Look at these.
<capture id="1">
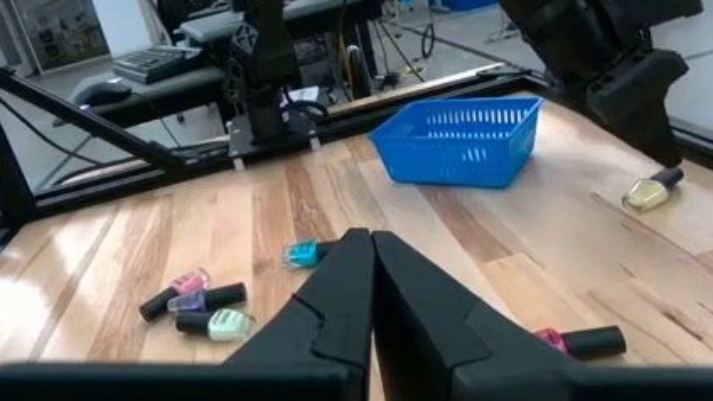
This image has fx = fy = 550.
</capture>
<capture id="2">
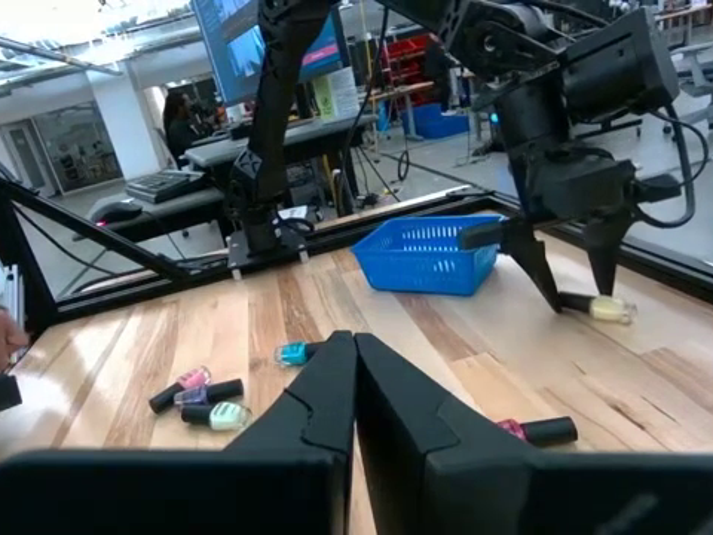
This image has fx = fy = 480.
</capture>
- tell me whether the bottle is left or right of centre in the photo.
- right
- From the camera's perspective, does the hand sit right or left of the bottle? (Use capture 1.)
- right
